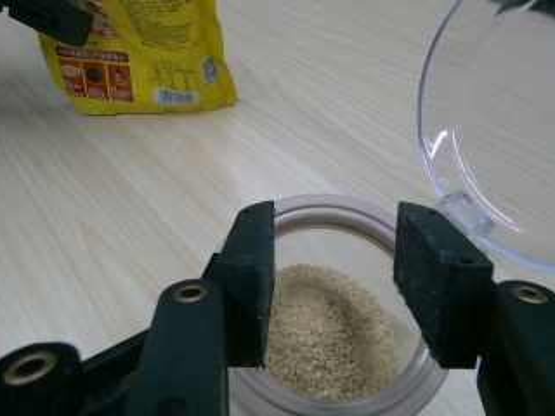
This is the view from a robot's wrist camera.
how far apart the spot at pixel 130,227 and the spot at pixel 181,127
Answer in inches. Roughly is fine. Format: JSON
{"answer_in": 4}
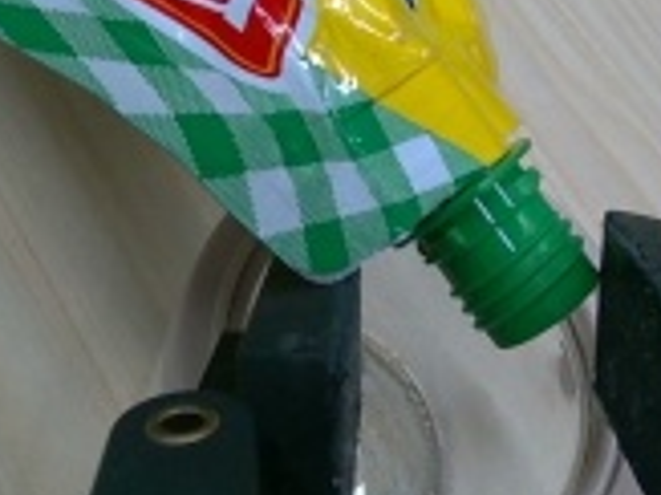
how far apart the spot at pixel 585,208 and the spot at pixel 395,436
Answer in inches. Roughly is fine. Format: JSON
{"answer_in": 4}
